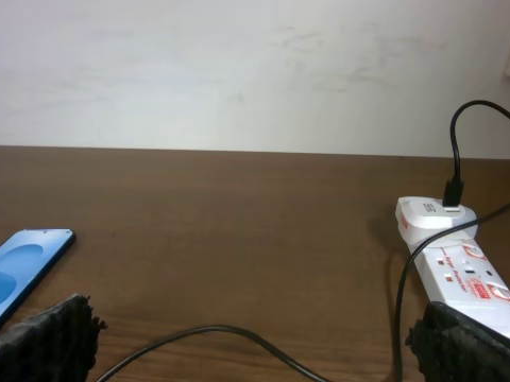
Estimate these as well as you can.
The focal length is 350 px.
L/R offset to the white adapter from the tips? (in millimetres)
right by 180 mm
360 mm forward along the gripper axis — would that still leave it short of the white adapter? (Y/N)
N
